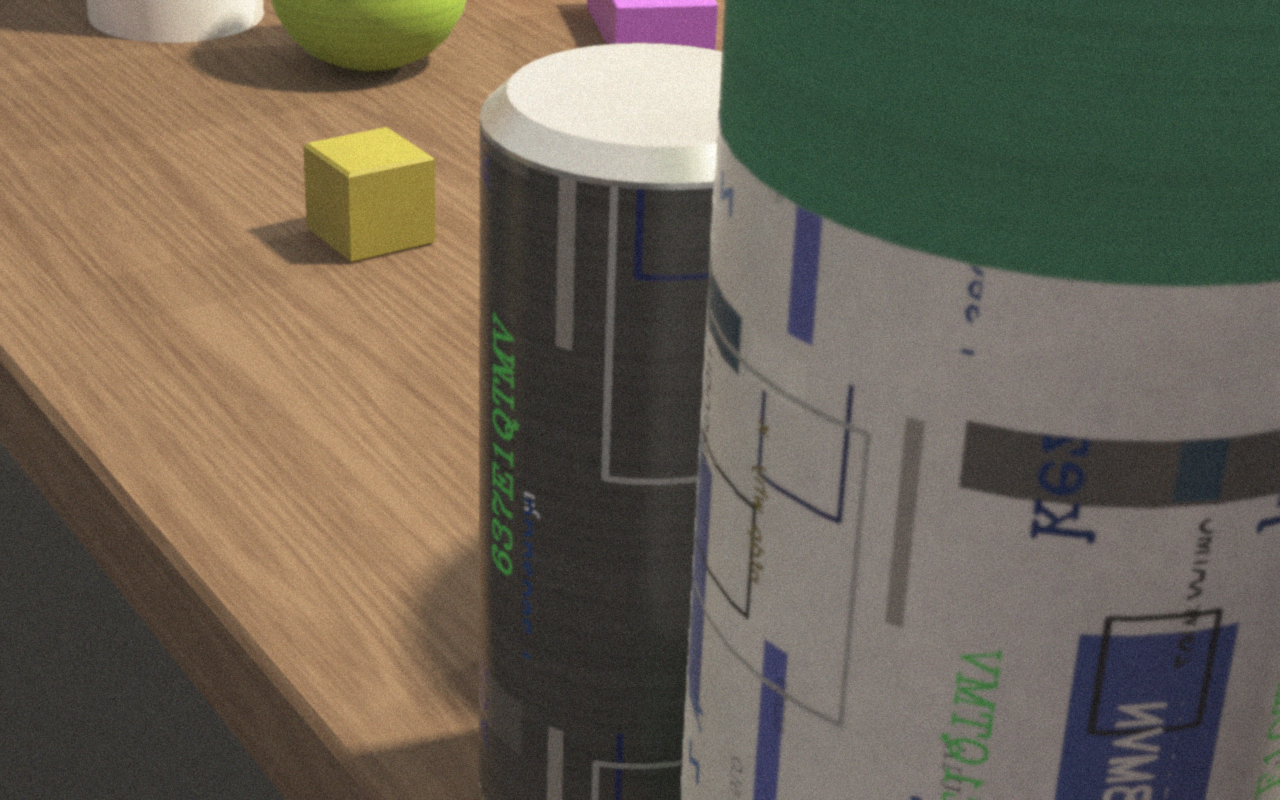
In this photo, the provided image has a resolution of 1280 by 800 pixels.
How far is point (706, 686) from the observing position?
0.294 meters

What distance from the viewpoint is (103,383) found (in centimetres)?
53.5

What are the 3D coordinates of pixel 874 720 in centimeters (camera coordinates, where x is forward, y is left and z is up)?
(26.7, -2.8, -3.8)

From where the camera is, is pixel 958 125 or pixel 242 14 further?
pixel 242 14

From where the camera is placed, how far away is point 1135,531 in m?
0.246

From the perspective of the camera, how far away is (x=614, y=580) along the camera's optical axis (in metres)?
0.350

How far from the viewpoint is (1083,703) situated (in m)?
0.257

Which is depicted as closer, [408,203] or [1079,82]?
[1079,82]

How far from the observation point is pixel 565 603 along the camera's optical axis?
0.354m

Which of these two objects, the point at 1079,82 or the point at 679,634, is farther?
the point at 679,634

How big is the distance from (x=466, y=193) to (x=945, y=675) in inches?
16.01

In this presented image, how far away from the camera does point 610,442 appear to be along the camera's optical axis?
33.8 cm

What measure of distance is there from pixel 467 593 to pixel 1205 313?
0.817ft

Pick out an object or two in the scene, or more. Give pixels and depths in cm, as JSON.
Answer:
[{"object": "block", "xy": [656, 22], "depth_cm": 74.7}]

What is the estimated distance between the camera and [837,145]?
24.0 cm

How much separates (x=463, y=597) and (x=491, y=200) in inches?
5.58

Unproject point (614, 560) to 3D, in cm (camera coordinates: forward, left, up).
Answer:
(34.8, 0.4, -2.5)
